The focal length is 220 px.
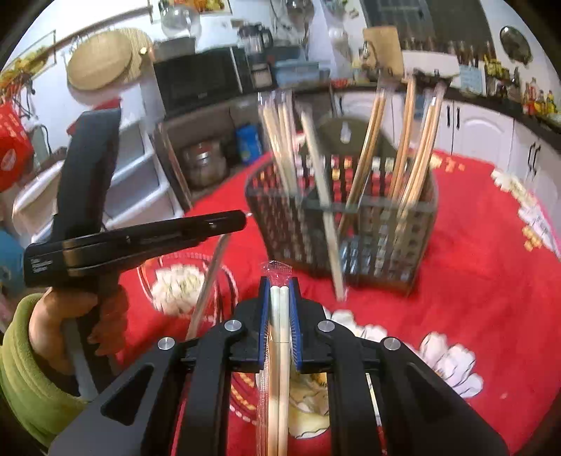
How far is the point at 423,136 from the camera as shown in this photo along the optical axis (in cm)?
15.8

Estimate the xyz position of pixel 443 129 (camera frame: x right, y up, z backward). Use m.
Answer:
(0.960, 0.588, -0.873)

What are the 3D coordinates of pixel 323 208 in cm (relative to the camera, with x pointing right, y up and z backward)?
(3.9, 2.0, -18.1)

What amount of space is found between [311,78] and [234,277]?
1422 mm

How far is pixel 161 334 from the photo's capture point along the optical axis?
21.3cm

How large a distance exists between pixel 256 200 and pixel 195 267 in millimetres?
154

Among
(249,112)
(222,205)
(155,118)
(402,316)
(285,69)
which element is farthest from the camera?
(249,112)

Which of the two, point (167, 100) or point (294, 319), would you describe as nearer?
point (294, 319)

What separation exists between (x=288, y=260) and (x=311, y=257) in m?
0.03

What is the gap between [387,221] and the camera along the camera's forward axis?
157mm

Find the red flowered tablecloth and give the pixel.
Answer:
(473,263)

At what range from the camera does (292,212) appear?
20.1 centimetres

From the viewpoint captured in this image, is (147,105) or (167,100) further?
(147,105)

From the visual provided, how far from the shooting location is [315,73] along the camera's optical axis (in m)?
1.16

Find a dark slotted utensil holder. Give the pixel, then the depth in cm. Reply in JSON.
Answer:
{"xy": [351, 225], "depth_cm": 17.8}

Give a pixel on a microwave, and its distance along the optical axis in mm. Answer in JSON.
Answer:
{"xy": [200, 77], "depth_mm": 708}

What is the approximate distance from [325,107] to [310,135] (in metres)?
1.45

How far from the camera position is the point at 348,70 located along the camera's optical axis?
4.637ft

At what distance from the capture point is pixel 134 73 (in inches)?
27.65

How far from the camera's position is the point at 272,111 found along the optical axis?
22.7 cm

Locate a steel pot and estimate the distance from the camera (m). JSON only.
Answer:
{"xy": [203, 165], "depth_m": 0.858}
